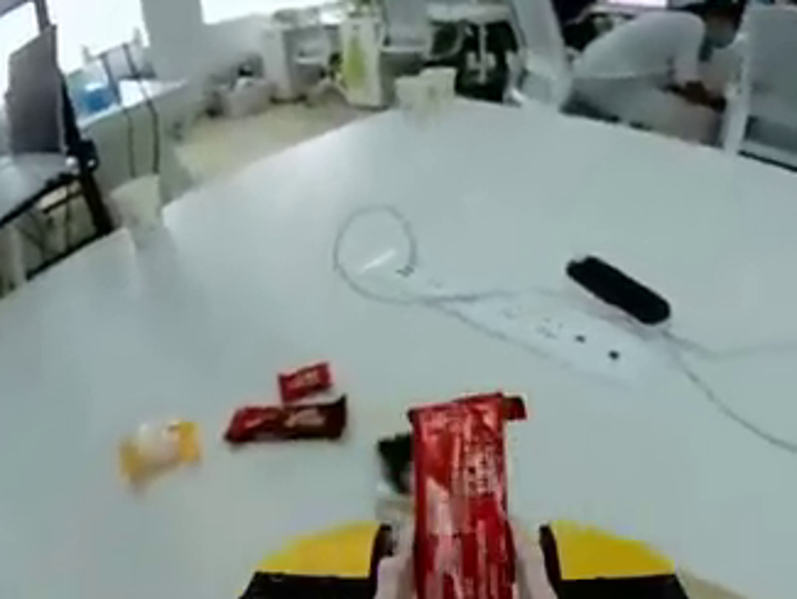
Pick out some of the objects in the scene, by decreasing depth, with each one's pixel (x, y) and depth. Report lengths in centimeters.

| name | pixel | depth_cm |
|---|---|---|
| white office chair | [310, 42] | 420.7 |
| white paper cup | [440, 82] | 101.5 |
| white paper cup | [410, 92] | 98.3 |
| white paper cup | [136, 204] | 60.7 |
| black oblong device | [606, 283] | 47.7 |
| white power strip | [557, 327] | 45.1 |
| dark red snack bar | [310, 381] | 39.5 |
| dark red snack bar | [307, 421] | 35.4 |

